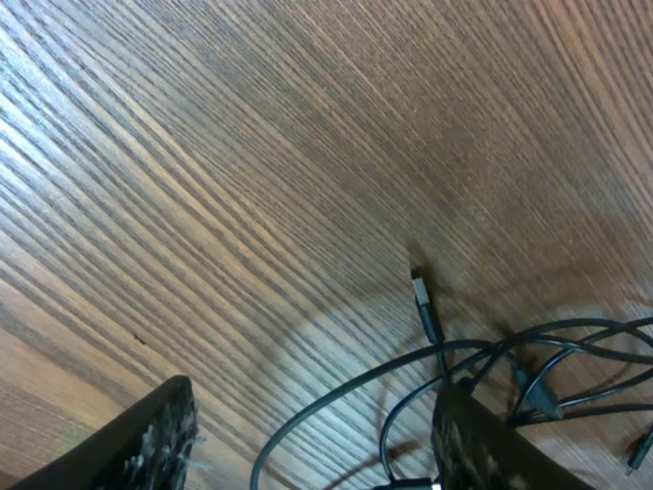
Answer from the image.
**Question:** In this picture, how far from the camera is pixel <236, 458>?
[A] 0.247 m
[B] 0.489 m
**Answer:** A

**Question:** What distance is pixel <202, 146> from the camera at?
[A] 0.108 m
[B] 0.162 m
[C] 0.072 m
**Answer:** B

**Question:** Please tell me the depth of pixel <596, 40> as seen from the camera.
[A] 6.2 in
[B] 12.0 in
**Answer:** A

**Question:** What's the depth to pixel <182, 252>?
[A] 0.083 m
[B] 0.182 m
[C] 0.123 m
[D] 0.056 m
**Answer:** B

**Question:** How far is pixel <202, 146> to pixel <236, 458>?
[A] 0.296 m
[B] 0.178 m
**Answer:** B

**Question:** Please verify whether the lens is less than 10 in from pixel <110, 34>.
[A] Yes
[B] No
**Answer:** A

